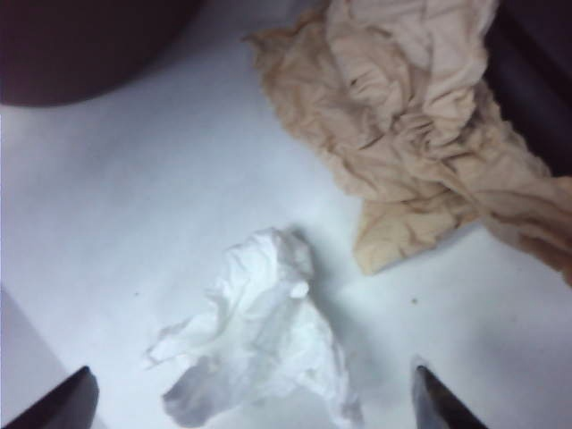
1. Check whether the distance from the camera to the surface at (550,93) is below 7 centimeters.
No
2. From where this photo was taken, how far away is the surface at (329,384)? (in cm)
The camera is 14.5 centimeters from the surface at (329,384).
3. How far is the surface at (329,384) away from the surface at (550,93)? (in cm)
I get 12.3 centimeters.
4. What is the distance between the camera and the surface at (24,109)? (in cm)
About 17.7 centimeters.
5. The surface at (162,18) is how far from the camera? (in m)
Approximately 0.151 meters.
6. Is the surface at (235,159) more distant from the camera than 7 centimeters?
Yes
